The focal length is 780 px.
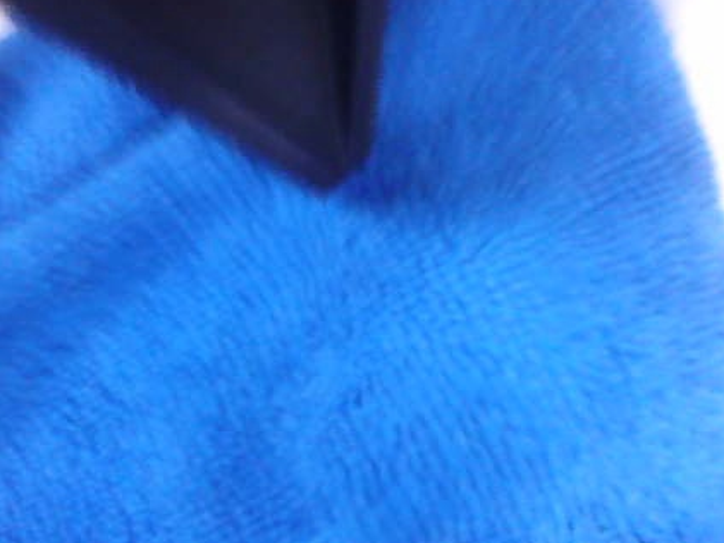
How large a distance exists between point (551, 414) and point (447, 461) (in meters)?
0.017

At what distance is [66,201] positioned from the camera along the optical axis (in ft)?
0.388

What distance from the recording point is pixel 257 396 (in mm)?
118

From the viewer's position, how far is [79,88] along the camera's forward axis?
121 millimetres

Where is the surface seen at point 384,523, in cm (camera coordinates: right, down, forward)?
(0.3, 3.8, 11.5)

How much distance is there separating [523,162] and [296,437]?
0.172 ft

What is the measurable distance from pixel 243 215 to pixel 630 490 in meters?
0.070

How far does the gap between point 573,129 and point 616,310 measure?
2.7 cm

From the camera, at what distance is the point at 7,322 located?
11.8 cm

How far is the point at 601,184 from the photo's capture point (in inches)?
4.59

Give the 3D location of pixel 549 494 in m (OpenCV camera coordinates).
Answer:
(0.028, 0.033, 0.116)

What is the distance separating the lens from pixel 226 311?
119 millimetres

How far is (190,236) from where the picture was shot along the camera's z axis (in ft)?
0.387

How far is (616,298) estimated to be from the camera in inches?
4.57

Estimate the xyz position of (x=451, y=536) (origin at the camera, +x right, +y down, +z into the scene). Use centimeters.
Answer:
(1.3, 3.9, 11.5)

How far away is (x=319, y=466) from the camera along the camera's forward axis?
0.116 metres

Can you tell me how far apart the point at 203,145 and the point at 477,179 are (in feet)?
0.133

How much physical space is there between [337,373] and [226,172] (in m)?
0.034
